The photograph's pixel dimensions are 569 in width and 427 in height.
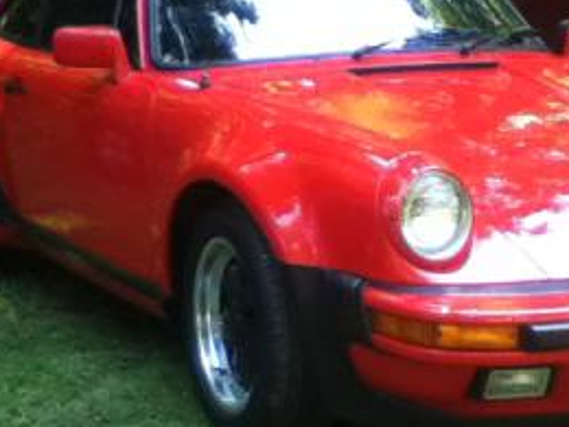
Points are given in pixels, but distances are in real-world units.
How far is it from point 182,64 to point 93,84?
1.33 ft

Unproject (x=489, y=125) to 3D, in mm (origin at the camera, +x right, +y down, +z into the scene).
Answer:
(562, -241, 4323)

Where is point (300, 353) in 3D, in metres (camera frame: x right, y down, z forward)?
(0.04, 0.36, 4.04)

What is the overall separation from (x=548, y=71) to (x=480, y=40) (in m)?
0.29

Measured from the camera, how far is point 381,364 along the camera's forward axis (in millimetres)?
3807

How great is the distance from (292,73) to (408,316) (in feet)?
4.26

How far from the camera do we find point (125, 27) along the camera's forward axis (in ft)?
16.9

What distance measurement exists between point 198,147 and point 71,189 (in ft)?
3.32

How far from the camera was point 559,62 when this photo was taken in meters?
5.12

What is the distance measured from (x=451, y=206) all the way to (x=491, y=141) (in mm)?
490

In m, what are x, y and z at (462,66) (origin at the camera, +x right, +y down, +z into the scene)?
(0.55, -0.45, 4.88)

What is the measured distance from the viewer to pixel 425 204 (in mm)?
3771

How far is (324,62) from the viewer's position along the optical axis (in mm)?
4859

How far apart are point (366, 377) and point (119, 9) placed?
6.20 ft

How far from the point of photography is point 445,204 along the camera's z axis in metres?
3.78

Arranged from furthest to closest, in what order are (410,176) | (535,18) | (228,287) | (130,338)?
(535,18)
(130,338)
(228,287)
(410,176)

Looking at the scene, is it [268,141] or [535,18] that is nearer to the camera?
[268,141]

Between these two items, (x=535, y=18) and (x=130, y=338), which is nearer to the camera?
(x=130, y=338)

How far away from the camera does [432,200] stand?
12.4 ft

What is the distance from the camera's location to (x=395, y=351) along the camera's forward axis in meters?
3.74

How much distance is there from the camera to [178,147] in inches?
179

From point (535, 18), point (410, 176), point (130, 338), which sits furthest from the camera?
point (535, 18)

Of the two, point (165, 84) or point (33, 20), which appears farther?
point (33, 20)
